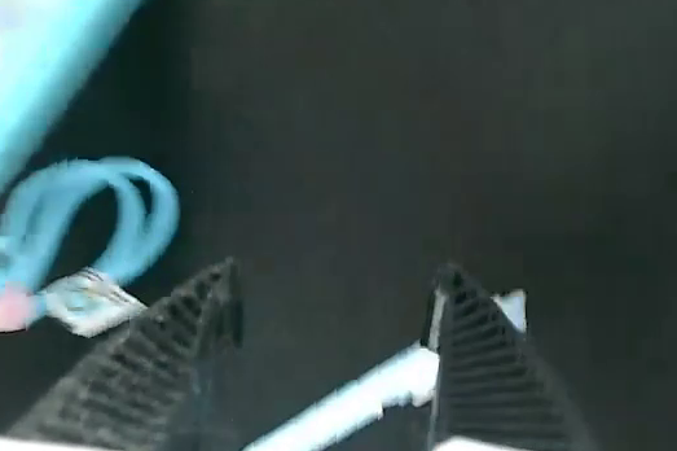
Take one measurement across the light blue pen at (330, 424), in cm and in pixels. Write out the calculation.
Physical size ≈ 1.9 cm
Opposite edges: (316, 401), (340, 441)
Size in the image = sqrt((340 - 316)^2 + (441 - 401)^2) = 47 px
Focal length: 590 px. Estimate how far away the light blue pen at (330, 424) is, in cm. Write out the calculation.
Depth = focal length * physical size / size in the image = 590 * 1.9 / 47 = 23.9 cm
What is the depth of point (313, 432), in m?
0.245
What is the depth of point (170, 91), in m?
0.252
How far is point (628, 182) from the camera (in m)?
0.252
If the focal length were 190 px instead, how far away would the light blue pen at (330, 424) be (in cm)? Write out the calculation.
Depth = focal length * physical size / size in the image = 190 * 1.9 / 47 = 7.7 cm
